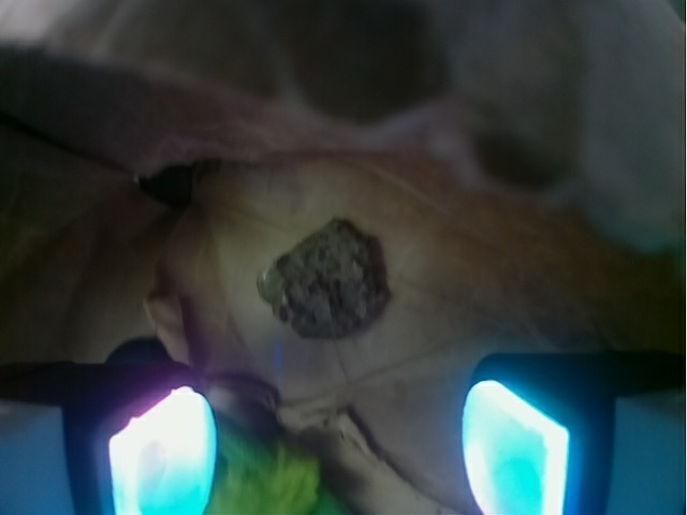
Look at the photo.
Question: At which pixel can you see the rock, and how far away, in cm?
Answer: [327, 279], 10.1 cm

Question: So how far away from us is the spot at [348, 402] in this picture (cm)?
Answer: around 11.3 cm

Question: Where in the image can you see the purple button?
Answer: no purple button visible

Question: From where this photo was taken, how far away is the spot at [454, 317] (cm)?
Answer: around 11.6 cm

